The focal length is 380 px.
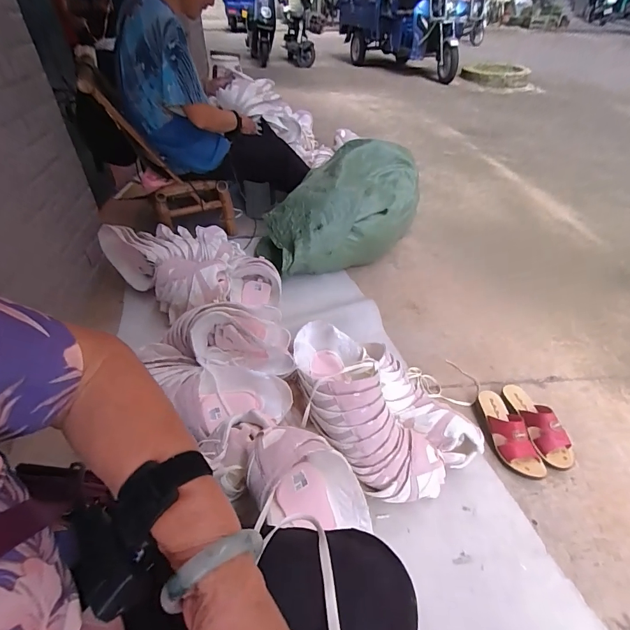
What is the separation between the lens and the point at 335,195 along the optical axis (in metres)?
1.28

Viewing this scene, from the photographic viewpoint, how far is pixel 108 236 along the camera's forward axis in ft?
3.68

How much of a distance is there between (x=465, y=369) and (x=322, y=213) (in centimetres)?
64.6

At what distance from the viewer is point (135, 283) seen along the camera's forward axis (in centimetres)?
122.8

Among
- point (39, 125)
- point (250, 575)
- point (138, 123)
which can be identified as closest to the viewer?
point (250, 575)

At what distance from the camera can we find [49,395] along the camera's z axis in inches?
10.19

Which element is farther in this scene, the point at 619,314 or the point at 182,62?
the point at 619,314

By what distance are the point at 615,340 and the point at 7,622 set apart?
1522mm

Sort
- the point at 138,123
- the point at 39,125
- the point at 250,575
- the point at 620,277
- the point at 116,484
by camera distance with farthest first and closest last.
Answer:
1. the point at 620,277
2. the point at 138,123
3. the point at 39,125
4. the point at 116,484
5. the point at 250,575

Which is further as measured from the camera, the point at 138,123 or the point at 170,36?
the point at 138,123

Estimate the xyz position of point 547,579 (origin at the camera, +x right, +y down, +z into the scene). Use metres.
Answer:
(0.431, 0.490, 0.706)

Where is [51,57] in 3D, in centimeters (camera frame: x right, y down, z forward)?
(-80.6, -79.0, 116.6)

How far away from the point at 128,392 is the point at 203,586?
14.5 centimetres

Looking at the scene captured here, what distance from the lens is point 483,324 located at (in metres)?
1.23

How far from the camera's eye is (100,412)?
11.07 inches

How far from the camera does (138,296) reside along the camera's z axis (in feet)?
4.02

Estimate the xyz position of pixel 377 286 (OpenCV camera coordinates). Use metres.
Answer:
(0.239, -0.109, 1.466)

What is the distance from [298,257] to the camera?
49.63 inches

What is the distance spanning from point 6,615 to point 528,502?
0.91m

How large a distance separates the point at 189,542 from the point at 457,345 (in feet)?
3.45

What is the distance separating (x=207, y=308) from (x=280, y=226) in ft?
1.88

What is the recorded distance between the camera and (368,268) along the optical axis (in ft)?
4.86

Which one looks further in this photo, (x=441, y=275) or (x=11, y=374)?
(x=441, y=275)
